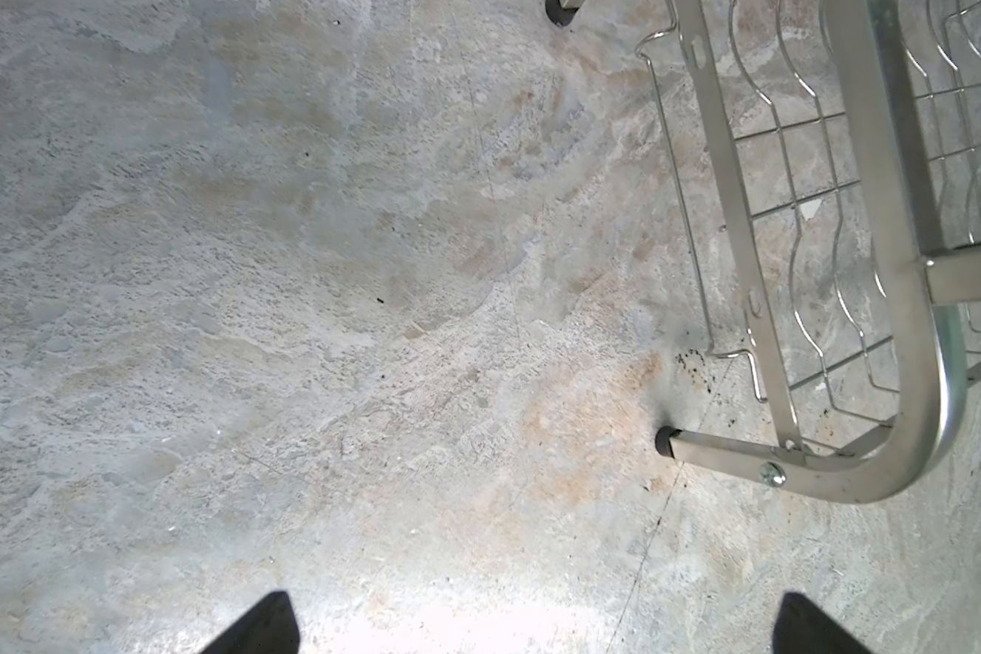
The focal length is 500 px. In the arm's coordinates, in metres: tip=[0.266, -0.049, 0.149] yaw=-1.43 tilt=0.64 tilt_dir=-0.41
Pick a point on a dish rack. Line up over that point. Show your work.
Dish rack: pixel (901, 264)
Where the gripper would land: (415, 469)
Gap right in the image ≈ 0.106 m
Gap up in the image ≈ 0.070 m
Image right, in the arm's axes = (cos(yaw), sin(yaw)) = (cos(-1.43), sin(-1.43)) = (0.140, -0.990)
Image up, in the arm's axes = (-sin(yaw), cos(yaw)) = (0.990, 0.140)
Move = gap right × image right + gap up × image up = 0.106 × (0.140, -0.990) + 0.070 × (0.990, 0.140) = (0.084, -0.095) m
New position = tip + move = (0.266, -0.049) + (0.084, -0.095) = (0.350, -0.144) m
Length of the move = √(0.084² + (-0.095)²) = 0.127 m
Already lined up (within 0.02 m)? 0.127 ≥ 0.02, so no
